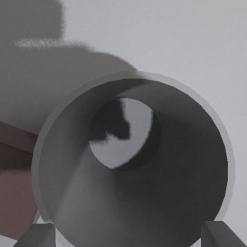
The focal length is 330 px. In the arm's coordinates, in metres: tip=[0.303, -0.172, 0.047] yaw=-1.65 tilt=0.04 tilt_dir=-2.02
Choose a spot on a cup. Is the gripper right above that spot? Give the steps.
Cup: pixel (133, 164)
Spot straight below the gripper: (120, 156)
Offset right in the image ≈ 0.010 m
Offset up in the image ≈ -0.006 m
Image right, in the arm's axes = (cos(yaw), sin(yaw)) = (cos(-1.65), sin(-1.65)) = (-0.079, -0.997)
Image up, in the arm's axes = (-sin(yaw), cos(yaw)) = (0.997, -0.079)
Move = offset right × image right + offset up × image up = 0.010 × (-0.079, -0.997) + (-0.006) × (0.997, -0.079) = (-0.007, -0.009) m
New position = tip + move = (0.303, -0.172) + (-0.007, -0.009) = (0.296, -0.181) m
Distance to move = √((-0.007)² + (-0.009)²) = 0.011 m
Lined up (within 0.02 m)? 0.011 < 0.02, so yes
